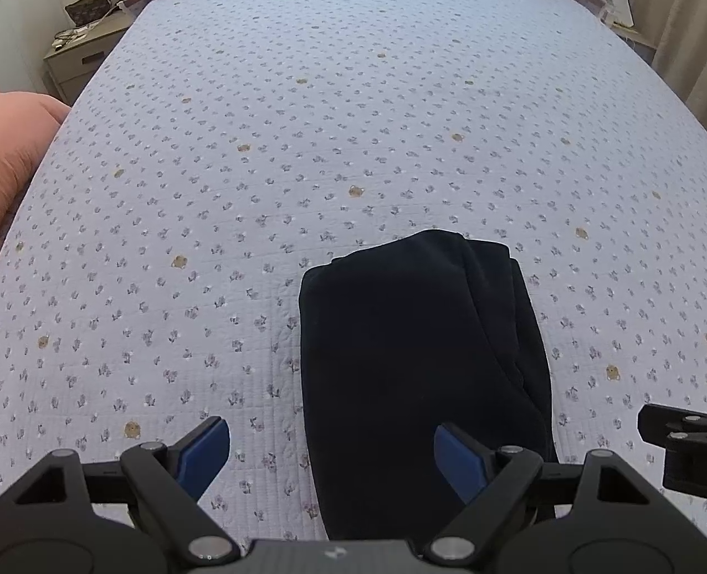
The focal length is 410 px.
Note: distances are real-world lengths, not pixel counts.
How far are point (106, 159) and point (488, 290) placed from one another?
25.39 inches

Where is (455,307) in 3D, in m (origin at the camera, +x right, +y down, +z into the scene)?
(0.113, 0.022, 0.452)

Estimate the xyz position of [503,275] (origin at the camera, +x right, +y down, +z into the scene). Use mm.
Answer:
(176, -15, 469)

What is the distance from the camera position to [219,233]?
515mm

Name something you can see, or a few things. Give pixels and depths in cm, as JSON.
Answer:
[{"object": "bedside cabinet", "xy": [76, 53], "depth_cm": 126.1}, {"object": "bed", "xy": [280, 156], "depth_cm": 59.7}, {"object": "dark navy garment", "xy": [418, 366], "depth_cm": 41.4}]

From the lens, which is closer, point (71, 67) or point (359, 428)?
point (359, 428)

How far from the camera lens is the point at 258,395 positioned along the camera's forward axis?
16.01 inches

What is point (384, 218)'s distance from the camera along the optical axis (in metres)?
0.534

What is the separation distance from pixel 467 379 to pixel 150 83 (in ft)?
2.817

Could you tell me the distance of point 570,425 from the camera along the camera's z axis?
391 mm

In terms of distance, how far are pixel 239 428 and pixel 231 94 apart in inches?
24.13

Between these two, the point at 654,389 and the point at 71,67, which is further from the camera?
the point at 71,67

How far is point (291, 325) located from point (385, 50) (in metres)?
0.689

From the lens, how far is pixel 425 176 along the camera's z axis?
581mm

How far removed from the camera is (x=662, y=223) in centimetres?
56.6

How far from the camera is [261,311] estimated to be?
0.457m

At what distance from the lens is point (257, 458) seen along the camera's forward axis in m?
0.372
